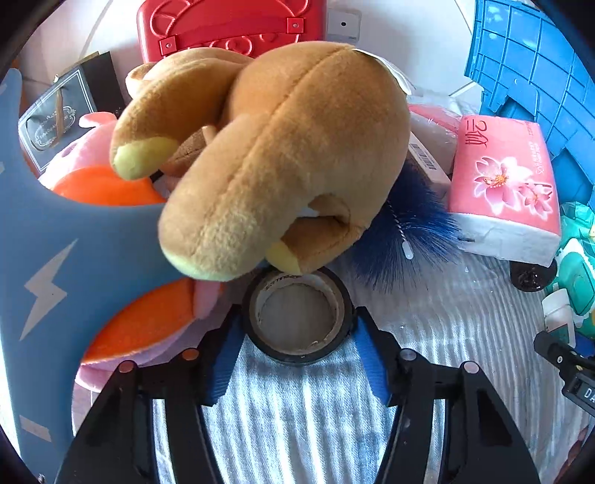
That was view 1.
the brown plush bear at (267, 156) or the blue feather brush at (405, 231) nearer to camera the brown plush bear
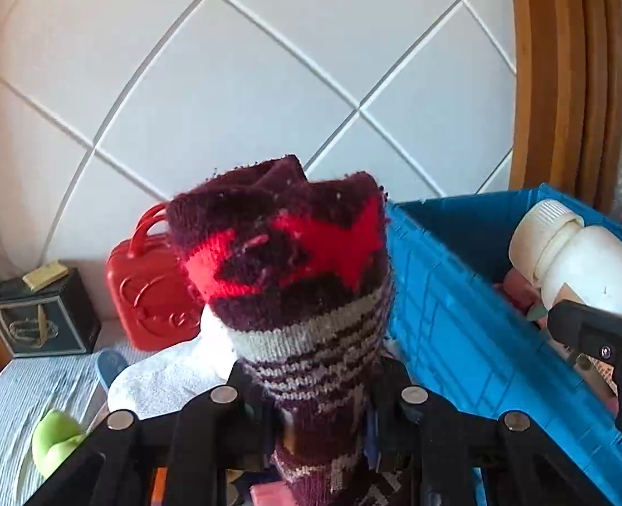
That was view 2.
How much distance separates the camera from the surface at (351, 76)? 25.5 inches
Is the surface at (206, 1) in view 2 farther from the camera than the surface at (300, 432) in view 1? yes
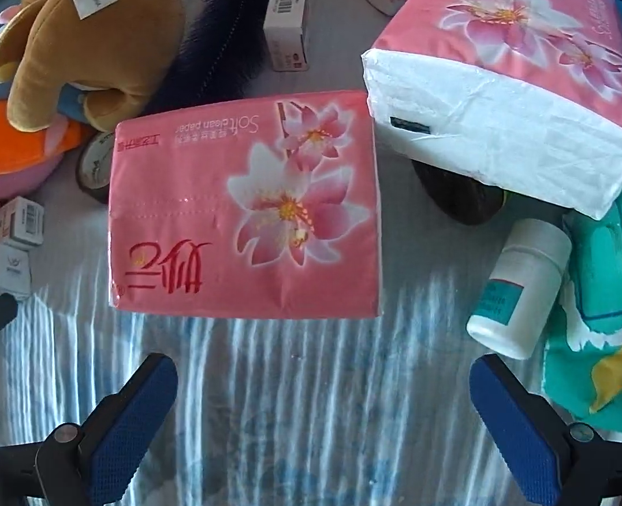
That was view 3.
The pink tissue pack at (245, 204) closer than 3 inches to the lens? no
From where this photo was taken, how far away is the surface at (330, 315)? 4.9 inches
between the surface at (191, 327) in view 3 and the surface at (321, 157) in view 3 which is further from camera the surface at (191, 327) in view 3
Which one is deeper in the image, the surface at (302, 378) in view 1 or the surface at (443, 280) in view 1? the surface at (443, 280) in view 1
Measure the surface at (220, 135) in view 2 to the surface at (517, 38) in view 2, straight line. 29.5 inches
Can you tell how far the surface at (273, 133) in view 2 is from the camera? 26.4 inches
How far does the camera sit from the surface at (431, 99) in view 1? 13.9 inches
